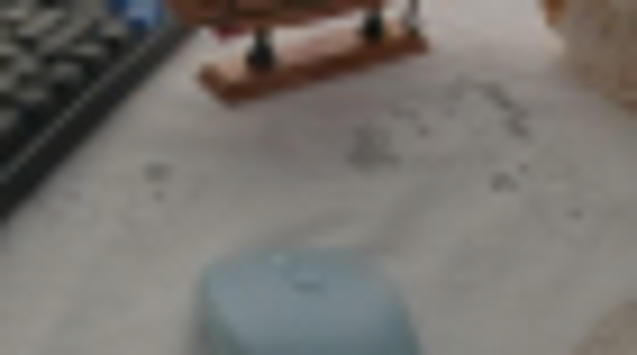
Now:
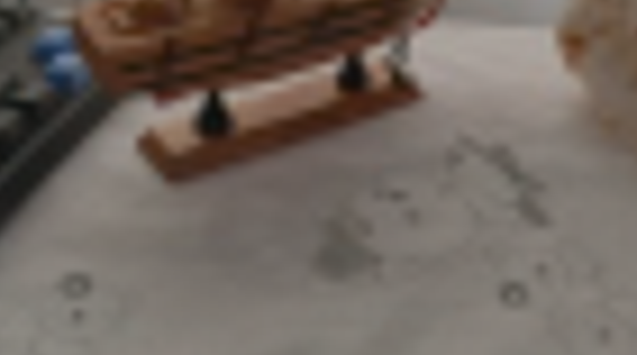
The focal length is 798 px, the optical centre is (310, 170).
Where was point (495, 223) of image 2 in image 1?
[489, 137]
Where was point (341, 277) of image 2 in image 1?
[368, 168]
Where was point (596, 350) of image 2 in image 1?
[568, 223]
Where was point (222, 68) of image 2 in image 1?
[273, 10]
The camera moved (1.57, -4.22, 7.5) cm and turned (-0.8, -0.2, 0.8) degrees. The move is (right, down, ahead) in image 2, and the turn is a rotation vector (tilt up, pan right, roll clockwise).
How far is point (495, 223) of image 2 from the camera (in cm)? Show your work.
In image 1: (489, 137)
Lens distortion: small
Corrected for the turn = (489, 137) rotated by (0.8, 0.2, -0.8) degrees = (491, 123)
Shift in y = 123 − 223 = -100 px
Pixels from centre = 123 − 170 = -47 px
Depth = (focal length × move down − pixels from centre × move ahead) ÷ shift = (798 × (-4.22) − (-47) × 7.5) ÷ (-100) = (-3367.56 − (-352.5)) ÷ (-100) = -3015.06 ÷ (-100) = 30.2 cm
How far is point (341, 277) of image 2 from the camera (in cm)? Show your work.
In image 1: (368, 168)
Lens distortion: small
Corrected for the turn = (368, 168) rotated by (0.8, 0.2, -0.8) degrees = (371, 156)
Shift in y = 156 − 277 = -121 px
Pixels from centre = 156 − 170 = -14 px
Depth = (focal length × move down − pixels from centre × move ahead) ÷ shift = (798 × (-4.22) − (-14) × 7.5) ÷ (-121) = (-3367.56 − (-105)) ÷ (-121) = -3262.56 ÷ (-121) = 27.0 cm
